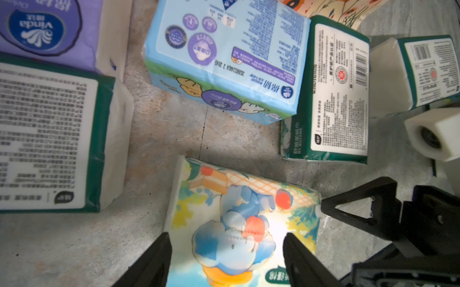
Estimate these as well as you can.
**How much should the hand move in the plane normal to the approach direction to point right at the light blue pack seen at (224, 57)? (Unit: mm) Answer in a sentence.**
The alignment correction needed for the light blue pack seen at (224, 57) in the end effector's frame is 2 millimetres to the left and 90 millimetres up.

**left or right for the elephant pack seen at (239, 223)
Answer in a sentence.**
To bring the tool in line with the elephant pack seen at (239, 223), nudge it right.

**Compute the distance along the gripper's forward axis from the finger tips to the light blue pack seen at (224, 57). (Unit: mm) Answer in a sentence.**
The forward offset of the light blue pack seen at (224, 57) from the gripper's fingertips along the gripper's axis is 86 millimetres.

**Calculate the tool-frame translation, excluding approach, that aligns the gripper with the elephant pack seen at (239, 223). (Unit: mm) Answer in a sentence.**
The alignment correction needed for the elephant pack seen at (239, 223) in gripper coordinates is 10 millimetres to the right and 25 millimetres down.

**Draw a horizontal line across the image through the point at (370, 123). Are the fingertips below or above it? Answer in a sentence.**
The fingertips appear below the point at (370, 123) in the image.

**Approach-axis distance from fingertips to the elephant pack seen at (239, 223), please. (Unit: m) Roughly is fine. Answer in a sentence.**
The elephant pack seen at (239, 223) lies ahead of the gripper tips, along the gripper axis, by 0.03 metres.

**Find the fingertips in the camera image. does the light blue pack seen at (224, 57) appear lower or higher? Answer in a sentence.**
In the camera image, the light blue pack seen at (224, 57) appears higher than the fingertips.

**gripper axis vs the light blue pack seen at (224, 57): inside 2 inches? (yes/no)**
No.

